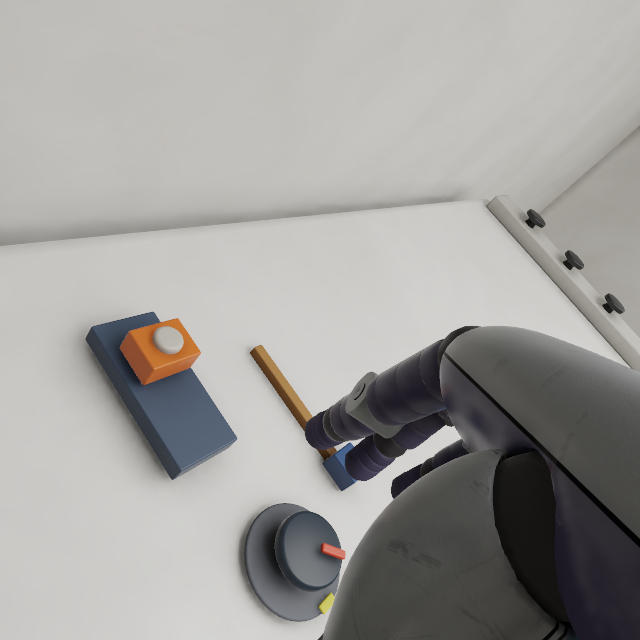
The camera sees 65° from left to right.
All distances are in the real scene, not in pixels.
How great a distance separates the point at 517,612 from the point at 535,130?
1810mm

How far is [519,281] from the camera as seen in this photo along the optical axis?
135.2 centimetres

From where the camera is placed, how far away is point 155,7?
47.4 centimetres

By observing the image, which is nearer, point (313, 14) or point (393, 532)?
point (393, 532)

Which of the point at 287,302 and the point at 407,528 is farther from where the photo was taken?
the point at 287,302

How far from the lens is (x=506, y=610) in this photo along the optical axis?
0.071m

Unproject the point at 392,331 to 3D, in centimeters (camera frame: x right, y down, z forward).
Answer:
(11.9, 1.9, 83.1)

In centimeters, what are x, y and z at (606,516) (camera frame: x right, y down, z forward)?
(3.4, 2.4, 6.1)

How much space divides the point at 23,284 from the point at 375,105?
63.6 cm

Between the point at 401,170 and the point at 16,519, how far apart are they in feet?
3.438

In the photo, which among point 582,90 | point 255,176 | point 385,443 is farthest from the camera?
point 582,90

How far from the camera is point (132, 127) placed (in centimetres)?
57.7

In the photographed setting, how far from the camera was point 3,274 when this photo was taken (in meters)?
0.486

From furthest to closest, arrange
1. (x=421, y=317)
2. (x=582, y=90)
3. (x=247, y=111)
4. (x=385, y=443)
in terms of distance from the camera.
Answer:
1. (x=582, y=90)
2. (x=421, y=317)
3. (x=247, y=111)
4. (x=385, y=443)

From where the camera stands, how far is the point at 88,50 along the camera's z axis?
1.535 feet

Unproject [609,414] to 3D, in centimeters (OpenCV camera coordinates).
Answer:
(4.1, 1.3, 7.2)

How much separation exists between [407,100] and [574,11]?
0.464 meters

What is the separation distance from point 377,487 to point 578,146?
87.76 inches

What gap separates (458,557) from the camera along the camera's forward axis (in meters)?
0.074

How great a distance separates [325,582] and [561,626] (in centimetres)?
41.4

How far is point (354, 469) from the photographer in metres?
0.215

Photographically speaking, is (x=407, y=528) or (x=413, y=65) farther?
(x=413, y=65)

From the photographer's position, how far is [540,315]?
4.224 feet
